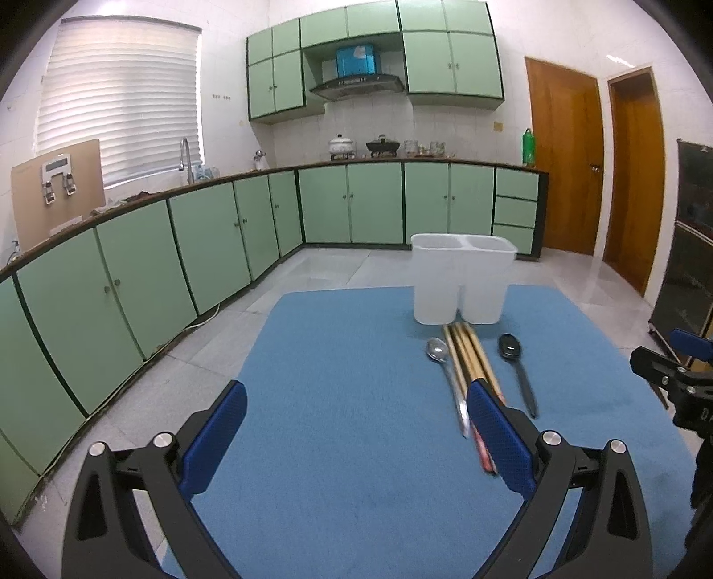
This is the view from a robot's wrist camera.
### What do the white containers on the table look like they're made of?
They look like they're made of plastic.

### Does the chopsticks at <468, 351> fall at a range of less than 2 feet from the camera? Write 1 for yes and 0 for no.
1

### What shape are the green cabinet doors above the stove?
Rectangular

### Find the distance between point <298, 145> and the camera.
About 8.3 feet

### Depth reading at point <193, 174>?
About 5.2 feet

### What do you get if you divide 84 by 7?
Dividing 84 by 7 gives 12.

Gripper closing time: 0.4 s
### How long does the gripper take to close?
0.4 s

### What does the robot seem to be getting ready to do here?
It seems to be about to sort the utensils into the white containers.

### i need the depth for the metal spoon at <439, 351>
About 1.1 feet

